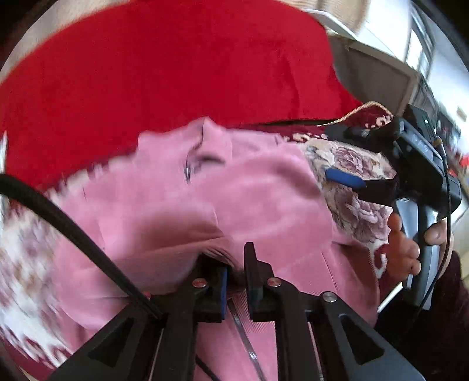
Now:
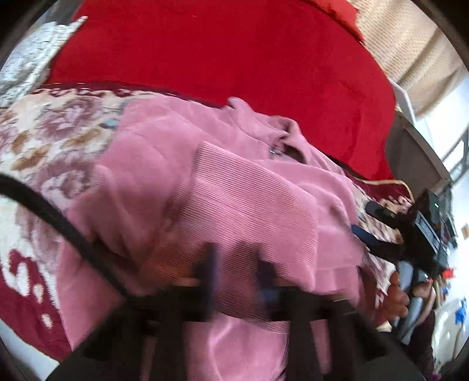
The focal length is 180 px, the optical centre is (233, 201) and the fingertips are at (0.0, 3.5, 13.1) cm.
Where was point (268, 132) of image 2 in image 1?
[179, 152]
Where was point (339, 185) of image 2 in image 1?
[274, 161]
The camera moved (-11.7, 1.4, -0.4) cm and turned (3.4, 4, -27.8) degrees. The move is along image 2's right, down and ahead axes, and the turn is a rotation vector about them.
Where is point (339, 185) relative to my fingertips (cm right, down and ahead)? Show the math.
Same point in image 1: (274, 161)
Lens distortion: too large to triangulate
Depth: about 24.5 cm
Right of the camera: about 16.5 cm
Down from the camera: about -2.5 cm
From the fingertips = (right, down, depth) - fingertips = (16.5, -2.5, 24.5) - (0.0, 3.5, 13.1) = (16.5, -6.0, 11.4) cm
Between the fingers? no
